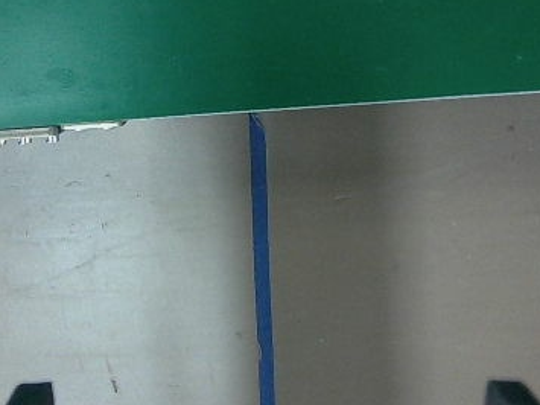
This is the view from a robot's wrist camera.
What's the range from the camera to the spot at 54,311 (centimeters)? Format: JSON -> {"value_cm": 45.9}
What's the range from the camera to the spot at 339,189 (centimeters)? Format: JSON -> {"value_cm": 45.2}
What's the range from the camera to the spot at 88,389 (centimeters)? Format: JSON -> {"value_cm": 47.4}
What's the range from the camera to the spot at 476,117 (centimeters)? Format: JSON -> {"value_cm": 44.7}
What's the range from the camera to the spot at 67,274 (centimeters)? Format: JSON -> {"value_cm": 45.3}
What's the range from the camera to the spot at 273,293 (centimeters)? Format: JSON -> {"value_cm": 46.7}
